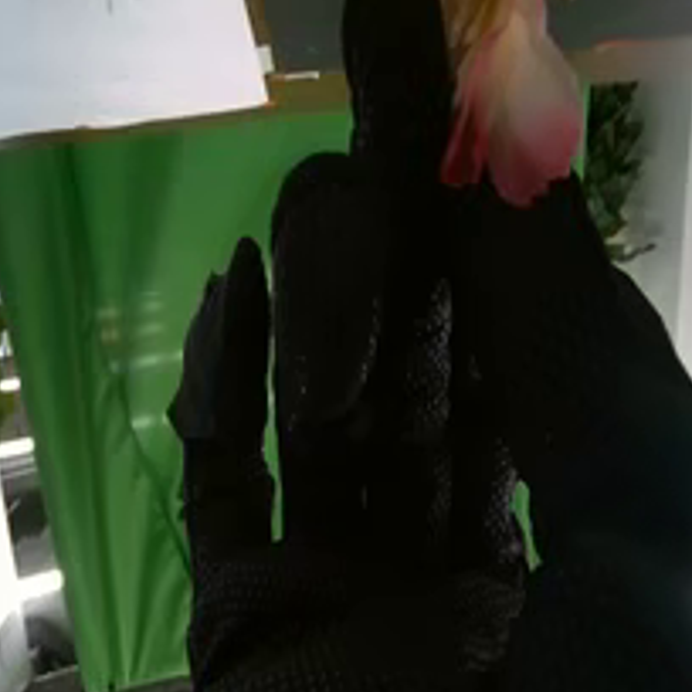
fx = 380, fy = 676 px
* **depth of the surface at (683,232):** 2.0 meters
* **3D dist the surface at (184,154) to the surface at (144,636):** 1.0 meters
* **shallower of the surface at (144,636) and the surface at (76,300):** the surface at (76,300)
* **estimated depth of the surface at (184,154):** 1.1 meters
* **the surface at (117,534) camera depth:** 1.3 meters
